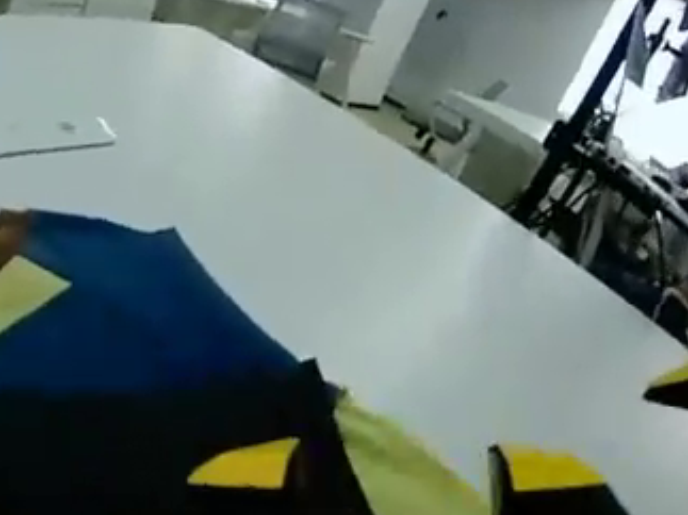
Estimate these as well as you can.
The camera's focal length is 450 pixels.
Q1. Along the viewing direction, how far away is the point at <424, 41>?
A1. 466.3 cm

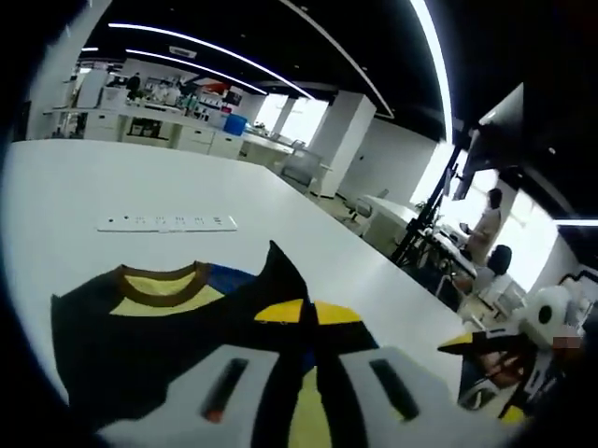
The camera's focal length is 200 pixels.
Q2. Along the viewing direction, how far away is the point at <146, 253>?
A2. 21.9 cm

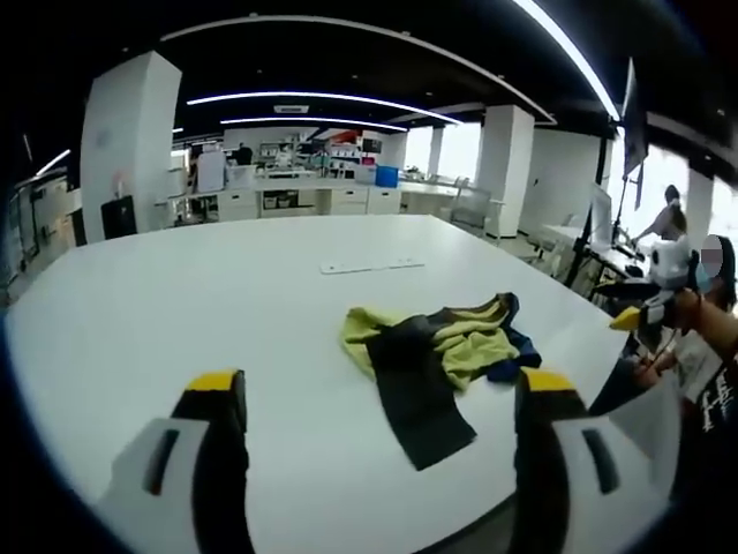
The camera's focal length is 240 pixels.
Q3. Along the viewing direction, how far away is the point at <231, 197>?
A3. 199.4 cm

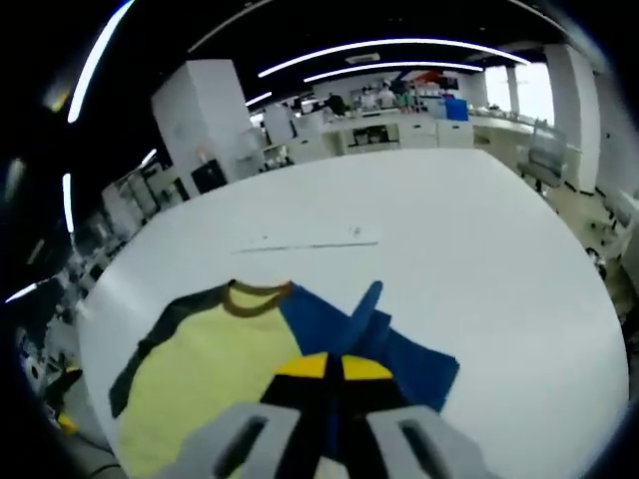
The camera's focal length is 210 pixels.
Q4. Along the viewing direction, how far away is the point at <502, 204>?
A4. 33.5 cm

